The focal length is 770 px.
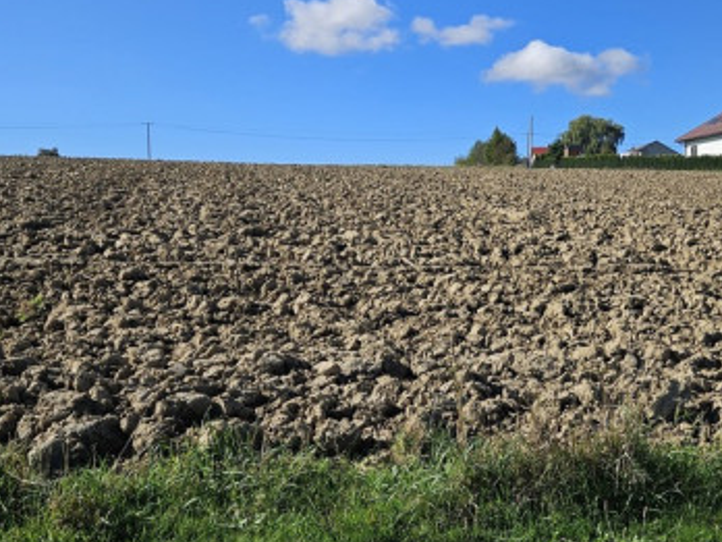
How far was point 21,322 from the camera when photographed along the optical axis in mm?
6992

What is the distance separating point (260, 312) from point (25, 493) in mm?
3066

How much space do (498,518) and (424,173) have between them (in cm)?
1859

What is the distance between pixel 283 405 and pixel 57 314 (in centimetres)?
287

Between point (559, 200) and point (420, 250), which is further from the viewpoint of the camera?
point (559, 200)

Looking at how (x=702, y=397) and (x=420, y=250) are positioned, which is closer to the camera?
(x=702, y=397)

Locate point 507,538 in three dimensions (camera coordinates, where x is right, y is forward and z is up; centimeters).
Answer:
(70, 367, -128)

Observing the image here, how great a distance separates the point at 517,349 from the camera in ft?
19.1

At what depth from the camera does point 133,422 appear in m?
4.95

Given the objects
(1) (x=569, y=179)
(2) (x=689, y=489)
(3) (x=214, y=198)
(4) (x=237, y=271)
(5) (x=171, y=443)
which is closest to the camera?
(2) (x=689, y=489)

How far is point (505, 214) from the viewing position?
1211cm

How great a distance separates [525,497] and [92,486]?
2167mm

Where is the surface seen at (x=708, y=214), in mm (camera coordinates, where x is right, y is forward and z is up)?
(5954, 12494, 952)

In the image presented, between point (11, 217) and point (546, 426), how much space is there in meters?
8.72

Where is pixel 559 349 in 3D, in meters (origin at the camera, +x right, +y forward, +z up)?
(1.53, 5.83, -0.61)

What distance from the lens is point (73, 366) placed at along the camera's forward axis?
5.71m

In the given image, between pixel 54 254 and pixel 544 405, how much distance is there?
6.14 metres

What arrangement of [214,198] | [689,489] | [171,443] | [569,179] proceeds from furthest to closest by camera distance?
[569,179] > [214,198] > [171,443] > [689,489]

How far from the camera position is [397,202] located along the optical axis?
44.5 ft

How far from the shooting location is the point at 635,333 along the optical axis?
20.1 feet

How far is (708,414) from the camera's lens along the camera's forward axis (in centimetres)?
480

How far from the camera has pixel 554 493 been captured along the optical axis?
12.8 ft

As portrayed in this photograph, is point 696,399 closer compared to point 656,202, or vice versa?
point 696,399
